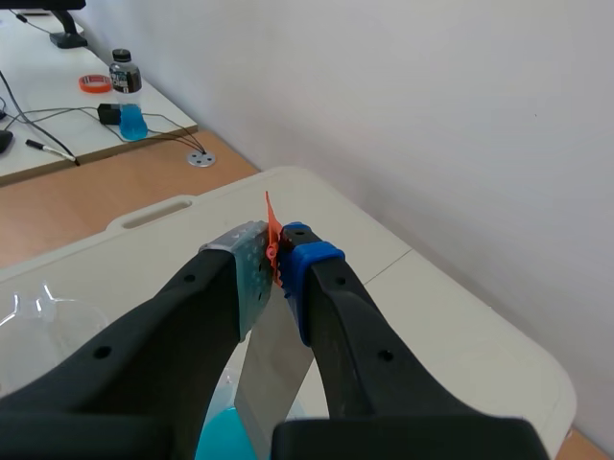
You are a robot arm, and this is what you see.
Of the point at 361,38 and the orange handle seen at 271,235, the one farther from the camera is the point at 361,38.
